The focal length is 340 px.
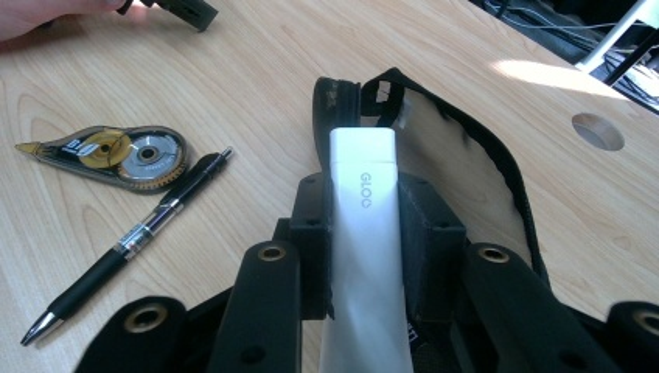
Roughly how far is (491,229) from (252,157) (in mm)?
179

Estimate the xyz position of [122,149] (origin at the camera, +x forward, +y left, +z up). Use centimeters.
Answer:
(21.7, 13.3, 2.3)

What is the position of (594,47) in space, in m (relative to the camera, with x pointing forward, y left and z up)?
(1.535, -1.216, 0.635)

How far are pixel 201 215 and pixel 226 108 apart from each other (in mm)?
98

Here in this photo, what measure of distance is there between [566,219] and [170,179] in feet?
0.943

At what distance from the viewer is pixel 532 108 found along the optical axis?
0.327 meters

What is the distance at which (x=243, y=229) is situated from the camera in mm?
214

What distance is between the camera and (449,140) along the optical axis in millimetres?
208

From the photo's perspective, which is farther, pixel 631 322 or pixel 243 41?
pixel 243 41

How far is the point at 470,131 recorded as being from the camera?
0.605ft

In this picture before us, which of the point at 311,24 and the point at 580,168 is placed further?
the point at 311,24

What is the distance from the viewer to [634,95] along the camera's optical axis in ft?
4.547

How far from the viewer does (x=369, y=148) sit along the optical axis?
0.109 meters

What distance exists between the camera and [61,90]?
0.256 meters

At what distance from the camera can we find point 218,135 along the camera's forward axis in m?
0.252

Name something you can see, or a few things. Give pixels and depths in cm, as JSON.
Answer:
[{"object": "white glue stick", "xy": [362, 233], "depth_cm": 9.5}, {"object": "pen", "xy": [132, 237], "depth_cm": 19.0}, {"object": "correction tape roller", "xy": [117, 156], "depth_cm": 21.5}]

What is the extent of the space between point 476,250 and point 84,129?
251 millimetres

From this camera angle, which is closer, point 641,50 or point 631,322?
point 631,322
